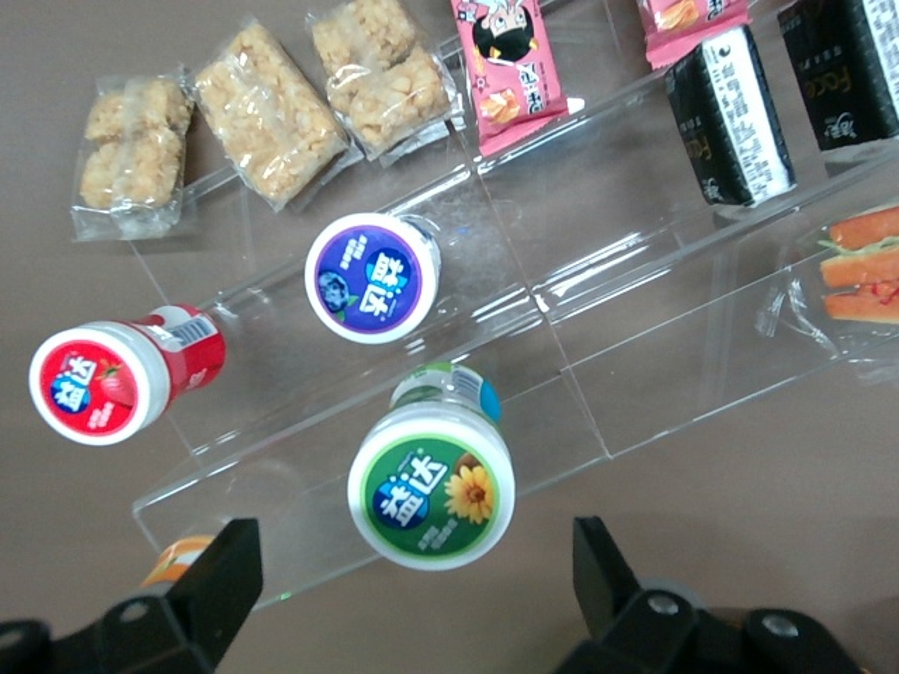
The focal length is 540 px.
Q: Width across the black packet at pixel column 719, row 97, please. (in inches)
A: 1.7 inches.
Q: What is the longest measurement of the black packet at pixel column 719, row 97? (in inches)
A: 2.8 inches.
